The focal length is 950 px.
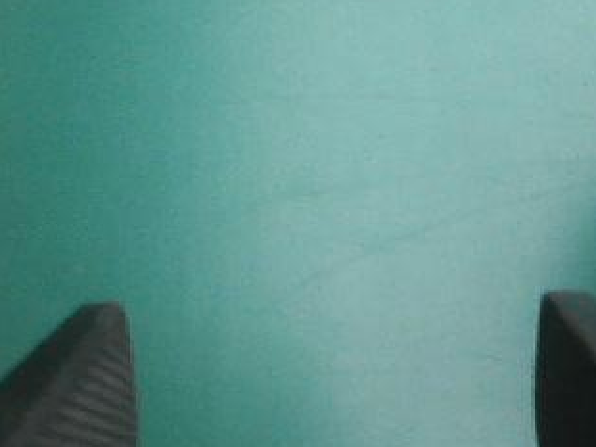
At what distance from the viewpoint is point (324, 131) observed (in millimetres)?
285

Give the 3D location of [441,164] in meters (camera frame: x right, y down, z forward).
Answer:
(0.044, -0.018, 0.288)

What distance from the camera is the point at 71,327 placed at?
0.11 meters

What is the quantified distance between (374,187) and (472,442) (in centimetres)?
7.7

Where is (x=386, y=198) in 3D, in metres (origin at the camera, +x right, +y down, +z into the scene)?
(0.026, -0.007, 0.284)

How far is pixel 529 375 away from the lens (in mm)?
280

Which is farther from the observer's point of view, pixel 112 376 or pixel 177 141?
pixel 177 141

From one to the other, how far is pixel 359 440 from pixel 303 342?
3.1 centimetres

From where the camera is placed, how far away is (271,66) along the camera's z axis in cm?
28.7

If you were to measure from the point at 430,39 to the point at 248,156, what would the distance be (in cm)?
6.9

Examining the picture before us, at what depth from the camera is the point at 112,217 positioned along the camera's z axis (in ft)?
0.90

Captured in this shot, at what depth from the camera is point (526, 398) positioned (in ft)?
0.92

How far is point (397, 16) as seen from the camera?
0.29m

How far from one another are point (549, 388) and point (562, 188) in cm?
18.6

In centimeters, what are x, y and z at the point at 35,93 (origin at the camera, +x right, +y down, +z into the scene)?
(-7.7, -3.8, 27.8)

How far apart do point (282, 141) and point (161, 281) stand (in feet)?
0.18

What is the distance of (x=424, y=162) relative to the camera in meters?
0.29

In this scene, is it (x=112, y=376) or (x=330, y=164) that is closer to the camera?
(x=112, y=376)

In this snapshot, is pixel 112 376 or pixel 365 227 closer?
pixel 112 376

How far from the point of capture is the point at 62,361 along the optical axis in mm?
102
